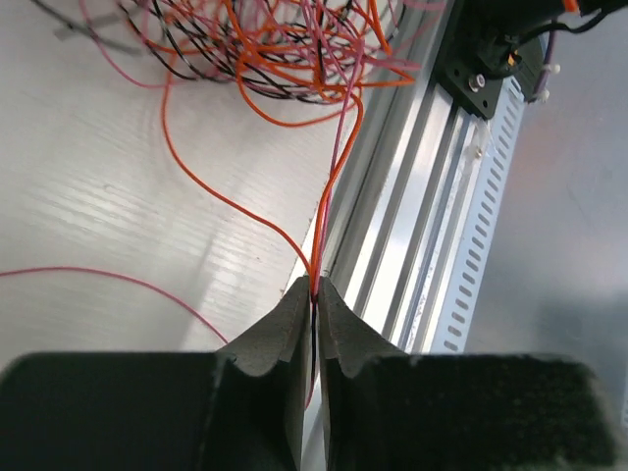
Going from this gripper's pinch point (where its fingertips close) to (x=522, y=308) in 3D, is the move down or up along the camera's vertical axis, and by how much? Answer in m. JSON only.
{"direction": "down", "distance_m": 0.046}

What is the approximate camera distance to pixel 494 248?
33.3 cm

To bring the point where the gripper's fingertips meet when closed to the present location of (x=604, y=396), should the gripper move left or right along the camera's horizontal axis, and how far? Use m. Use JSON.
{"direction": "right", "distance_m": 0.025}

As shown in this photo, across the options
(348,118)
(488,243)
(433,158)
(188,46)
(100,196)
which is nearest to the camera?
(100,196)

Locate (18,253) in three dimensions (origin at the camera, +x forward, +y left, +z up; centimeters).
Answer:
(14.9, 11.7, -0.5)

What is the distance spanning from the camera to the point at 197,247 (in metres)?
0.188

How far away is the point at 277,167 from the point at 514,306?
266 mm

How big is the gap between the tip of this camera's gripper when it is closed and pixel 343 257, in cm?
9.7

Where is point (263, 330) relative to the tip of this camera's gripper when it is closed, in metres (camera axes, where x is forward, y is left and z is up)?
(-0.057, 0.011, -0.004)

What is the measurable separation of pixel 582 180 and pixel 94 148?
481 mm

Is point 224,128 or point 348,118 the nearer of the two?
point 224,128

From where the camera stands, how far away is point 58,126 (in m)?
0.157

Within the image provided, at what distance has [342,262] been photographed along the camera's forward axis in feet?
0.800

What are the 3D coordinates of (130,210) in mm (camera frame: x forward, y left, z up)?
(172, 83, 14)

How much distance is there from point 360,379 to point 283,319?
0.063 m

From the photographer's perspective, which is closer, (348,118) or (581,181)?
(348,118)

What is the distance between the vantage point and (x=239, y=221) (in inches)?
7.92

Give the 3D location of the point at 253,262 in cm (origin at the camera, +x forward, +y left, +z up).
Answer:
(20.5, 3.3, -1.1)

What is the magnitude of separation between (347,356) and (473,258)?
0.889 ft

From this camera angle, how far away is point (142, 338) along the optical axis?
17.4cm

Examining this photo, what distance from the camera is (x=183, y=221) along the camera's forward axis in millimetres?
185

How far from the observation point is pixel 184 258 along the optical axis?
0.185 m

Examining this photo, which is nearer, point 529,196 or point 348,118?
point 348,118

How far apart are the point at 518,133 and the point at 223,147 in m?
0.293

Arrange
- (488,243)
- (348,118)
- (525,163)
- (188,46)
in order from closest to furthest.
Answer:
(188,46) < (348,118) < (488,243) < (525,163)

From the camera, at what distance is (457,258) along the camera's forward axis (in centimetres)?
30.5

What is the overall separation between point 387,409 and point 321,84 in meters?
0.211
